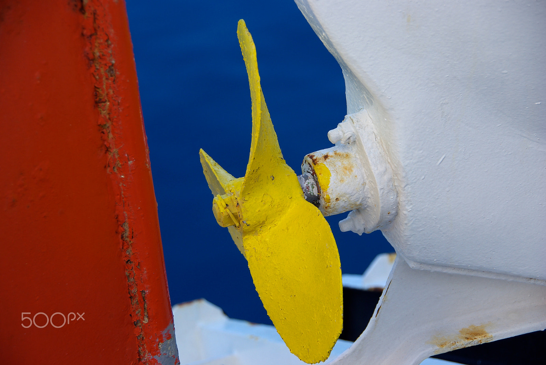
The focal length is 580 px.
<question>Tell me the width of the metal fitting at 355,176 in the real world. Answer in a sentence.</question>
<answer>I'd estimate 109 millimetres.</answer>
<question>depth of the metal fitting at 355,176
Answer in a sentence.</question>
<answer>It's about 690 millimetres away.</answer>
